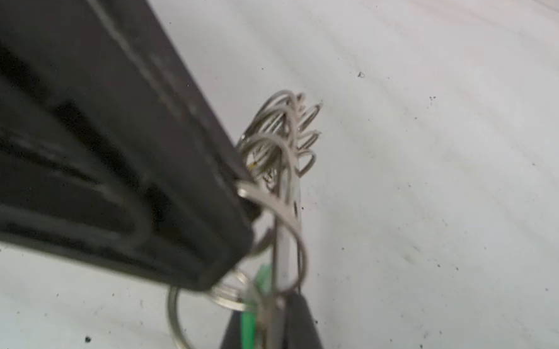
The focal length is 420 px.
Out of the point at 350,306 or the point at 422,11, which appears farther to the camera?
the point at 422,11

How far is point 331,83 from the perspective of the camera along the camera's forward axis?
0.894ft

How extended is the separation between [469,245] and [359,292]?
7.0 centimetres

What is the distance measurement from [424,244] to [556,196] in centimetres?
9.6

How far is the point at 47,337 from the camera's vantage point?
0.20 m

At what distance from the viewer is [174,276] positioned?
6.5 cm

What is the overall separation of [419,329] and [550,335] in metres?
0.07

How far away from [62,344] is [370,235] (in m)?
0.15

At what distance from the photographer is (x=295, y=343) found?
0.08 meters

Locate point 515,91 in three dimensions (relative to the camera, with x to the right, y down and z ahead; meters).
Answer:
(0.165, -0.056, 0.296)

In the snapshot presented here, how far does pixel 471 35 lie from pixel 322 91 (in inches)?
5.20

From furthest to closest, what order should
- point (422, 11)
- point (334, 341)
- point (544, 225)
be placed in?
point (422, 11), point (544, 225), point (334, 341)

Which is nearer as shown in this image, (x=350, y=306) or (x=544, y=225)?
(x=350, y=306)

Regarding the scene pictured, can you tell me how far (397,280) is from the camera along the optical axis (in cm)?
23.6

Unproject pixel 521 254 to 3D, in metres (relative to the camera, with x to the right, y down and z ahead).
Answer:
(0.134, 0.039, 0.253)

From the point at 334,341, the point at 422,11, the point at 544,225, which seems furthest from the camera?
the point at 422,11

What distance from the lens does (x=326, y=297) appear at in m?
0.23

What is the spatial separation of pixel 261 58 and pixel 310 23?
4.8 cm

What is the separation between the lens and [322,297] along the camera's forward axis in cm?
22.7

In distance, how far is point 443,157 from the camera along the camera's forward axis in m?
0.27

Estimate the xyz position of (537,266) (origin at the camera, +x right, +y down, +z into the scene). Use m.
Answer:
(0.142, 0.044, 0.253)

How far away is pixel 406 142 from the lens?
26.6cm

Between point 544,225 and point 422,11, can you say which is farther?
point 422,11
